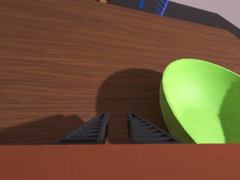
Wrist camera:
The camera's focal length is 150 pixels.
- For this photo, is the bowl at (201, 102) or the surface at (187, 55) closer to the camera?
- The bowl at (201, 102)
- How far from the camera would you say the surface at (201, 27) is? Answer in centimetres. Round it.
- 57 cm
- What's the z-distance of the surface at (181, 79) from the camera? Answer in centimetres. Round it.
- 24 cm
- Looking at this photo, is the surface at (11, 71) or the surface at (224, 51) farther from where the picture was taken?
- The surface at (224, 51)
